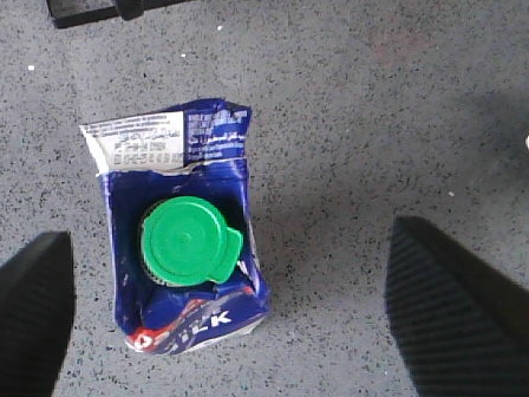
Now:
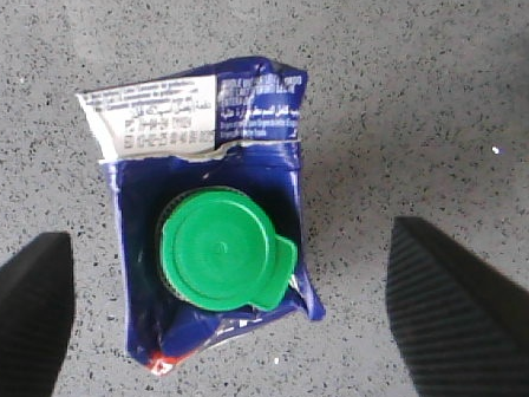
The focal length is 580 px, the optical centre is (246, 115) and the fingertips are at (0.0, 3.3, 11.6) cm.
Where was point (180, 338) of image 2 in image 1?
[157, 313]
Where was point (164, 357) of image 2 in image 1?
[145, 330]
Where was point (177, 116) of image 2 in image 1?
[154, 141]
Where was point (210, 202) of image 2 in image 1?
[178, 204]
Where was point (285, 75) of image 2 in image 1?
[235, 110]
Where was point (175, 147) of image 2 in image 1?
[152, 164]
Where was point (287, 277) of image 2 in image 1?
[235, 258]
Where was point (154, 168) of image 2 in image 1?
[136, 179]
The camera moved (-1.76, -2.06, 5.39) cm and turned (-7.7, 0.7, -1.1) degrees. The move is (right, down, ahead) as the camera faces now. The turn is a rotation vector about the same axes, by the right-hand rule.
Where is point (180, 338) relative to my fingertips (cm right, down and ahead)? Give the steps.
Same point in image 1: (157, 313)
Lens distortion: small
Without the rotation = (157, 313) rotated by (7.7, -0.7, 1.1) degrees = (150, 228)
Shift in y = 228 - 338 = -110 px
Pixels from centre = 228 - 115 = 113 px
Depth = (focal length * move down - pixels from centre * move ahead) / shift = (580 * (-2.06) - 113 * 5.39) / (-110) = (-1194.8 - 609.07) / (-110) = -1803.87 / (-110) = 16.4 cm
Right of the camera = (x - centre x) * depth / focal length = (180 - 246) * 16.4 / 580 = -1.9 cm
Down from the camera = (y - centre y) * depth / focal length = (338 - 115) * 16.4 / 580 = 6.3 cm
Offset = (right, down, depth) - fingertips = (-1.9, 6.3, 16.4) - (0.0, 3.3, 11.6) = (-1.9, 3.0, 4.8) cm
Would closing now pinch that exact spot? no
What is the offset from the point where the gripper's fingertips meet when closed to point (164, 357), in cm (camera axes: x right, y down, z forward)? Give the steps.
Same point in image 1: (145, 330)
Lens distortion: small
Without the rotation = (145, 330) rotated by (7.7, -0.7, 1.1) degrees = (139, 243)
Shift in y = 243 - 357 = -114 px
Pixels from centre = 243 - 115 = 128 px
Depth = (focal length * move down - pixels from centre * move ahead) / shift = (580 * (-2.06) - 128 * 5.39) / (-114) = (-1194.8 - 689.92) / (-114) = -1884.72 / (-114) = 16.5 cm
Right of the camera = (x - centre x) * depth / focal length = (164 - 246) * 16.5 / 580 = -2.3 cm
Down from the camera = (y - centre y) * depth / focal length = (357 - 115) * 16.5 / 580 = 6.9 cm
Offset = (right, down, depth) - fingertips = (-2.3, 6.9, 16.5) - (0.0, 3.3, 11.6) = (-2.3, 3.6, 4.9) cm
Would closing now pinch that exact spot? no
